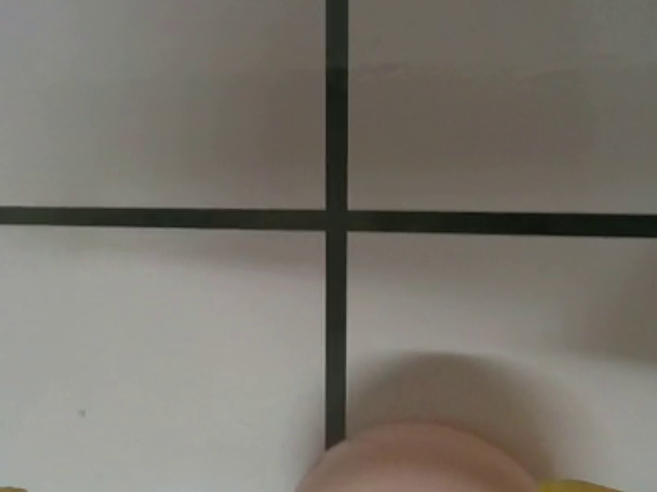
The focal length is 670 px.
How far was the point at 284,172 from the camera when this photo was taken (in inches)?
4.87

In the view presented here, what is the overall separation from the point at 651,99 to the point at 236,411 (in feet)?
0.301

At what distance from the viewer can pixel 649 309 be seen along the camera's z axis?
116mm

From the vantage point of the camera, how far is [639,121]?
11.3 cm

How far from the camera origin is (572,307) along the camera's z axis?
0.118m

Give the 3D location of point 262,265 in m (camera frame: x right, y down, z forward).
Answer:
(-0.013, 0.004, 0.127)

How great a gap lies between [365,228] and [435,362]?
28 millimetres

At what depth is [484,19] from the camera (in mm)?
114

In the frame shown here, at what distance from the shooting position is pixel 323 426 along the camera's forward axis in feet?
0.425

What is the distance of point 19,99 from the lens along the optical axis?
0.131 meters

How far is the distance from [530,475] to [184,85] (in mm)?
96

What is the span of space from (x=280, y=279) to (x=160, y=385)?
0.035m

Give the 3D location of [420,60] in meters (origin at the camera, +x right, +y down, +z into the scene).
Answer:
(0.015, -0.031, 0.117)

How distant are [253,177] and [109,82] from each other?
0.034 m

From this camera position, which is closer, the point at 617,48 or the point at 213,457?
the point at 617,48

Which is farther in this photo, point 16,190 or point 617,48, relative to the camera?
point 16,190

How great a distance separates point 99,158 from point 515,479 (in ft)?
0.324

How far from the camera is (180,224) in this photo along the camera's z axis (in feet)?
0.422

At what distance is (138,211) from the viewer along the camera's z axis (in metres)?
0.130

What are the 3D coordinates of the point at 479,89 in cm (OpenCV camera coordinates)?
(2.5, -2.6, 11.6)
